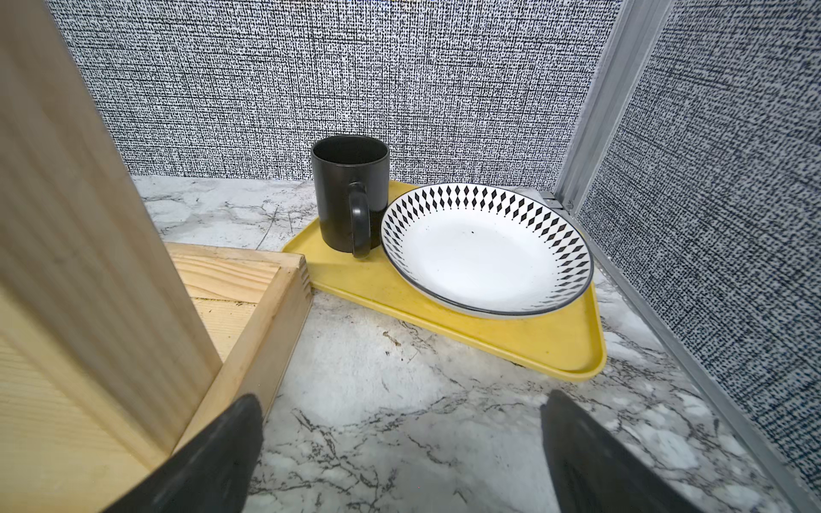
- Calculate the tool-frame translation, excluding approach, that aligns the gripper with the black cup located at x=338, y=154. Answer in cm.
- It's 7.1 centimeters to the left and 3.4 centimeters up in the gripper's frame.
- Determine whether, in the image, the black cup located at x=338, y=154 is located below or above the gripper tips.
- In the image, the black cup located at x=338, y=154 is above the gripper tips.
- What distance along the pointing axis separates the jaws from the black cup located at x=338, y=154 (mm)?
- Approx. 264 millimeters.
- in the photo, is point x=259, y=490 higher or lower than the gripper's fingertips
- In the photo, point x=259, y=490 appears lower than the gripper's fingertips.
